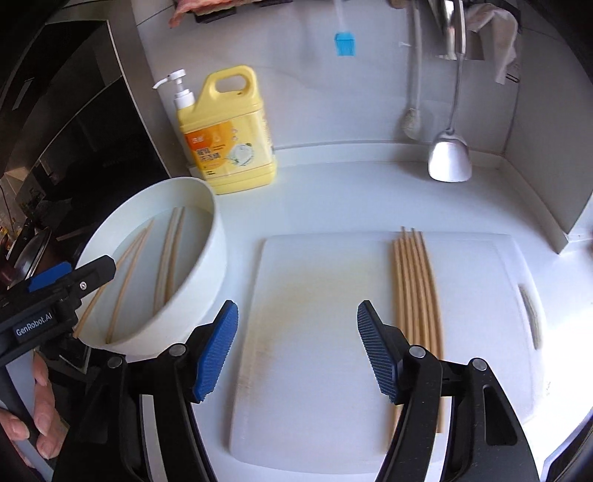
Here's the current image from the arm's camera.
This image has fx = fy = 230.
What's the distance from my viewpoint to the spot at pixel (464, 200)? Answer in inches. 12.3
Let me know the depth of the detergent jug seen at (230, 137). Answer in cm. 30.8
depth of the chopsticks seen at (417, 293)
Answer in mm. 219
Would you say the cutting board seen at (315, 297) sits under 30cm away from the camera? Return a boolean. true
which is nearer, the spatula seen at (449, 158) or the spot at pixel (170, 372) spot at pixel (170, 372)
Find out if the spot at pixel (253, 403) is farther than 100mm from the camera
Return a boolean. true
